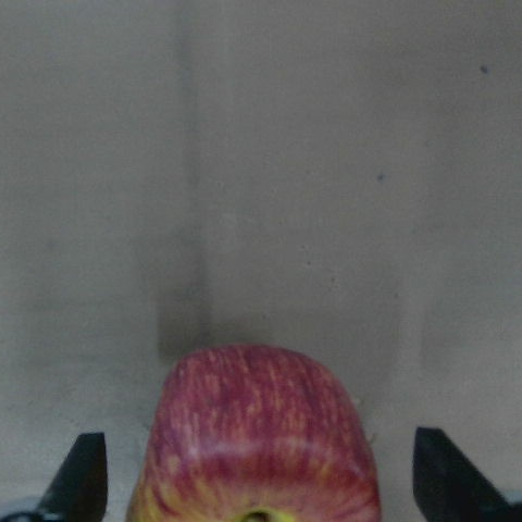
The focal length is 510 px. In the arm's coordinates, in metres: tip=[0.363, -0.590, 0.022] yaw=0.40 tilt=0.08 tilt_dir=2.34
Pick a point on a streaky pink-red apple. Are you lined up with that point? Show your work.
Streaky pink-red apple: at (257, 440)
Spot straight below the gripper: (257, 444)
Offset right in the picture ~ -0.001 m
Offset up in the picture ~ 0.018 m
Picture right, in the arm's axes = (cos(yaw), sin(yaw)) = (cos(0.40), sin(0.40)) = (0.921, 0.389)
Picture up, in the arm's axes = (-sin(yaw), cos(yaw)) = (-0.389, 0.921)
Move = offset right * picture right + offset up * picture up = -0.001 * (0.921, 0.389) + 0.018 * (-0.389, 0.921) = (-0.008, 0.016) m
Target = tip + move = (0.363, -0.590) + (-0.008, 0.016) = (0.355, -0.574) m
Distance to move = sqrt((-0.008)**2 + 0.016**2) = 0.018 m
Lined up (within 0.02 m)? 0.018 < 0.02, so yes
